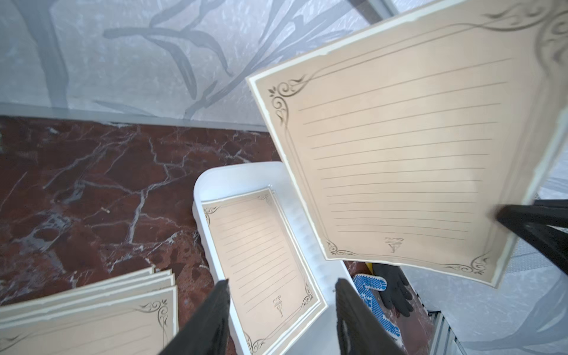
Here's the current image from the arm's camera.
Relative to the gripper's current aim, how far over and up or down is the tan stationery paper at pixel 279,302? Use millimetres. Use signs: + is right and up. (-6, -270)
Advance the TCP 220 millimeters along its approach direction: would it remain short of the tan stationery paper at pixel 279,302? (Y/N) N
